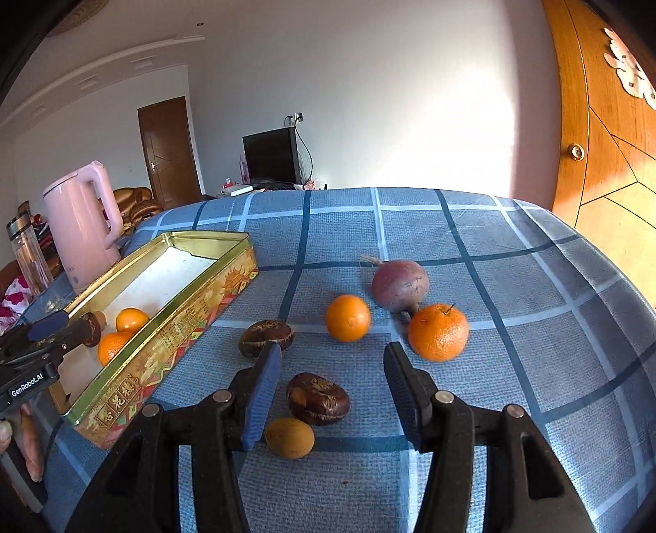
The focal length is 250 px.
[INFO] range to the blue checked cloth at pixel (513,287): 23 centimeters
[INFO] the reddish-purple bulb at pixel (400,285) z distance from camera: 20 centimeters
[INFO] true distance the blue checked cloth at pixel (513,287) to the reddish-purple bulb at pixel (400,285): 15 centimeters
